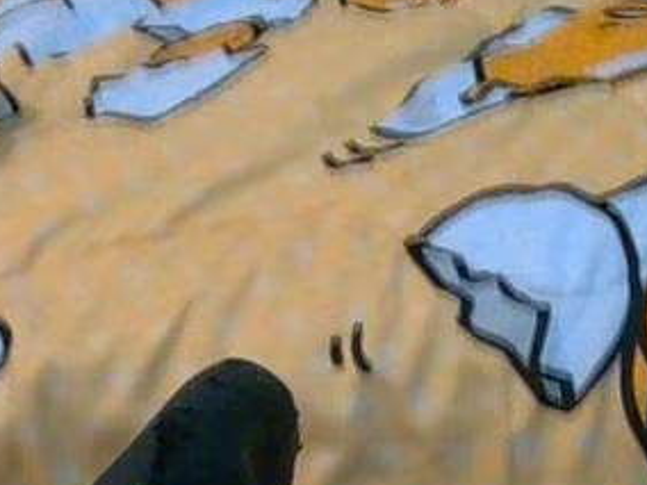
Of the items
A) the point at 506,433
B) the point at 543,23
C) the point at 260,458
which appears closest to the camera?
the point at 260,458

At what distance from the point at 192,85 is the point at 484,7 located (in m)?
0.195

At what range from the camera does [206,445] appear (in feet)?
0.275

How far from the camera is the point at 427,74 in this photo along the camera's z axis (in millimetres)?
554

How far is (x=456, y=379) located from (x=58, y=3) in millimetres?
628

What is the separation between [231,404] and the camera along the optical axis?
0.093 metres

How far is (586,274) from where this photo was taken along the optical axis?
390mm

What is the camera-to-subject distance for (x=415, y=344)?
386 mm

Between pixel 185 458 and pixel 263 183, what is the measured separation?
1.349ft

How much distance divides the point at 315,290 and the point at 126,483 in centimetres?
33.9

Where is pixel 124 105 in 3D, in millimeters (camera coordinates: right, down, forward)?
(-123, -83, 620)

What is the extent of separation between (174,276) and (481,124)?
173 millimetres

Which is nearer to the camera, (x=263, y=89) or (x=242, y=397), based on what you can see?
(x=242, y=397)

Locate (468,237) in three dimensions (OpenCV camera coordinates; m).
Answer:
(0.065, -0.001, 0.420)

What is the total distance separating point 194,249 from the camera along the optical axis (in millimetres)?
455

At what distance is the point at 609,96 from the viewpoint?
1.565ft

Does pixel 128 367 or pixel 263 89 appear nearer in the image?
pixel 128 367

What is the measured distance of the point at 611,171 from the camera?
0.427m

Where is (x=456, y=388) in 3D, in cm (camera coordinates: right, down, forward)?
(5.4, 6.0, 37.4)

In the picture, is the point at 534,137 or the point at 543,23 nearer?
the point at 534,137

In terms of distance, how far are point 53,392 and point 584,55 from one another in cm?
32.8

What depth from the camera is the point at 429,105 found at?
0.513 meters

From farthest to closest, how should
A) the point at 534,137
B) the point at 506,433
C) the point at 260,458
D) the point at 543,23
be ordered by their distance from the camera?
the point at 543,23 > the point at 534,137 > the point at 506,433 > the point at 260,458
